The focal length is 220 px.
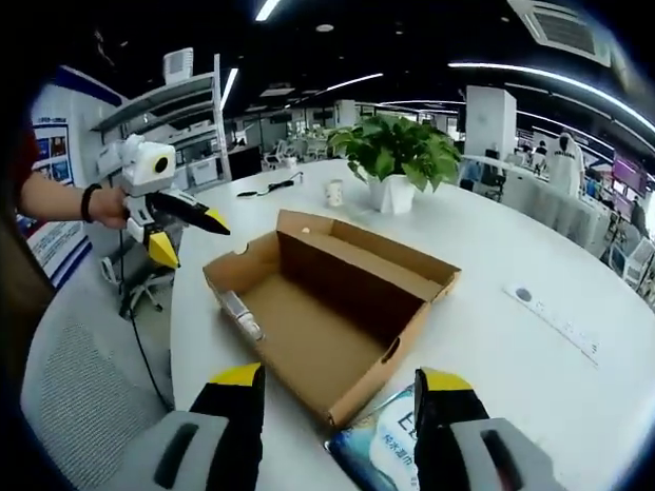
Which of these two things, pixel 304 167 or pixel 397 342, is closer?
pixel 397 342

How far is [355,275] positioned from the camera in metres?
0.285

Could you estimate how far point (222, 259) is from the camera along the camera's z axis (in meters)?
0.334

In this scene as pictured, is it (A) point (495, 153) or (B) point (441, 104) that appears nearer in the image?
(A) point (495, 153)

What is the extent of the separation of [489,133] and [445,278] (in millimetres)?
5417

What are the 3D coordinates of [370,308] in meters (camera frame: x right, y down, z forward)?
(0.057, 0.083, 0.282)

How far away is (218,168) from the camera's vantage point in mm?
2004

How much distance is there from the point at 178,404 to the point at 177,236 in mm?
2407

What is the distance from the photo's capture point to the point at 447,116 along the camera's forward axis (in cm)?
464.8

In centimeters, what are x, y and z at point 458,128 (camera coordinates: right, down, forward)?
(324.6, -311.2, 439.9)

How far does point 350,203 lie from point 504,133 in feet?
16.854

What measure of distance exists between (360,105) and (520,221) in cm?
647.4

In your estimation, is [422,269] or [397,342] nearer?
[397,342]

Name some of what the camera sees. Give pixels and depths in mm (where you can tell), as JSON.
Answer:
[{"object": "small white cup", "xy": [334, 192], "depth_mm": 717}, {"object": "potted green plant", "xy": [400, 158], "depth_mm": 537}, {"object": "small silver bottle", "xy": [244, 314], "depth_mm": 297}, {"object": "open brown cardboard shoe box", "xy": [333, 300], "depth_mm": 340}, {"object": "grey chair", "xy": [85, 395]}, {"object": "white round table", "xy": [518, 342], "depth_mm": 220}]

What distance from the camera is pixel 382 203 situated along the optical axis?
64.4 cm

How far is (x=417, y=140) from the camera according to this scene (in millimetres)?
511

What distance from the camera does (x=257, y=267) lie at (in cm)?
38.6

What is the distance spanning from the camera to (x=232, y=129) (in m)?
5.306
